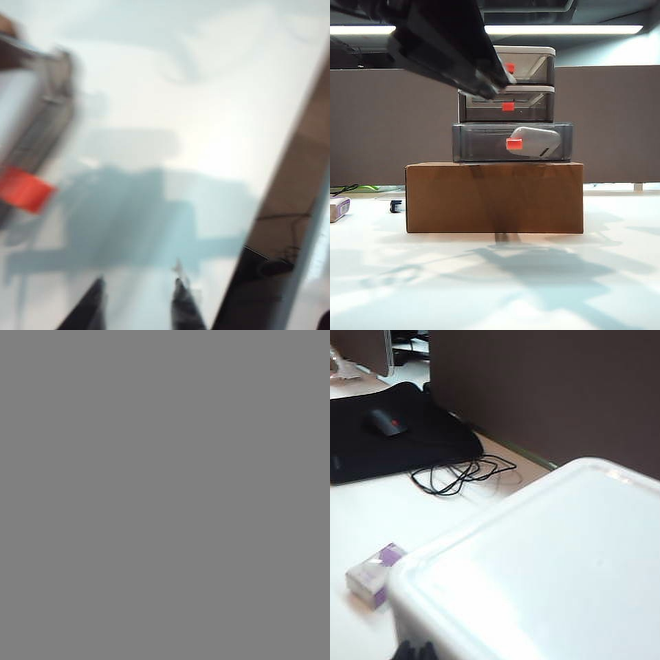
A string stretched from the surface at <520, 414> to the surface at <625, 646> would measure 64.9 cm.
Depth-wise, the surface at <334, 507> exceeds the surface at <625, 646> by 50.9 cm.
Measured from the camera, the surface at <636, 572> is 21.2 cm away.
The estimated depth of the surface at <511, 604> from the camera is 19.3 cm.
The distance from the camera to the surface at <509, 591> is 19.9 cm.
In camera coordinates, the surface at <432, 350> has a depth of 93.9 cm.
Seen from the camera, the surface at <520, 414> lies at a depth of 79.4 cm.
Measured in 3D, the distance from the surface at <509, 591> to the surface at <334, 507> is 55.2 cm.
